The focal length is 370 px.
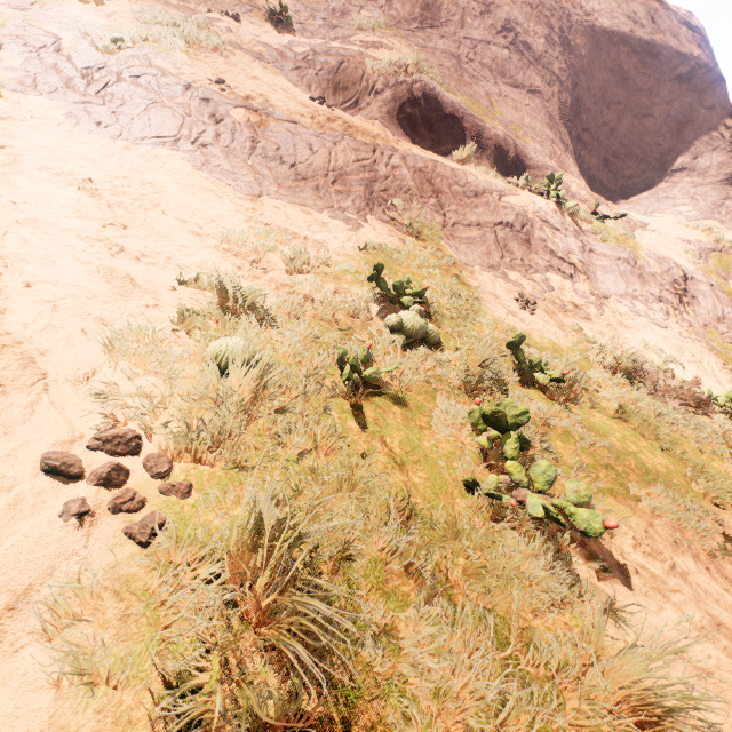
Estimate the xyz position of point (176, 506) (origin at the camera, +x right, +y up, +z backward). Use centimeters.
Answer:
(-80, -59, -155)

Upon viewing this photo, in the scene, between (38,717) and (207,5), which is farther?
(207,5)

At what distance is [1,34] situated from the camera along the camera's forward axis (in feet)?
19.0

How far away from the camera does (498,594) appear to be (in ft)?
5.56

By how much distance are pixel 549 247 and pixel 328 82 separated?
6073 millimetres

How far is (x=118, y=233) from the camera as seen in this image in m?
3.56

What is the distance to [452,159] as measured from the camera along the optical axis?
834cm

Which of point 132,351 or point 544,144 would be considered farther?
point 544,144

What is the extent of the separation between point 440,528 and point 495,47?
1448 centimetres

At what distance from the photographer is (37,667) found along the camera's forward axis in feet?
3.41

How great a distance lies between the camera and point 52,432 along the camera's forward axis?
164cm

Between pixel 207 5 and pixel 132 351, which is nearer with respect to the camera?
pixel 132 351

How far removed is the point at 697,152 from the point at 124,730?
21.1 meters

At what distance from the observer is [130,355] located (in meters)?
2.18

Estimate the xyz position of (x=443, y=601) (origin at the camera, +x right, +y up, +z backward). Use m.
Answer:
(0.32, -0.96, -1.50)

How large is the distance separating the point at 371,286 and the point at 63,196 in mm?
3319

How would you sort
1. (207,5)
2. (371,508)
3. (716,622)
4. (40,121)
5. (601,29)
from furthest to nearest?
(601,29) > (207,5) > (40,121) > (716,622) > (371,508)

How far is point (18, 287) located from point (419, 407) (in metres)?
2.85

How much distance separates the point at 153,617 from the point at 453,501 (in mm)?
1537

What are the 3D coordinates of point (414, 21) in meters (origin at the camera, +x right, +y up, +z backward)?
(1.44, 10.21, -10.84)

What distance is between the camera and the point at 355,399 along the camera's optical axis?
2.61 metres

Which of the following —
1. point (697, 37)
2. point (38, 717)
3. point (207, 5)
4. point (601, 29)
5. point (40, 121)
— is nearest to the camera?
point (38, 717)

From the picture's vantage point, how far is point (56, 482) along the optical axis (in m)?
1.49
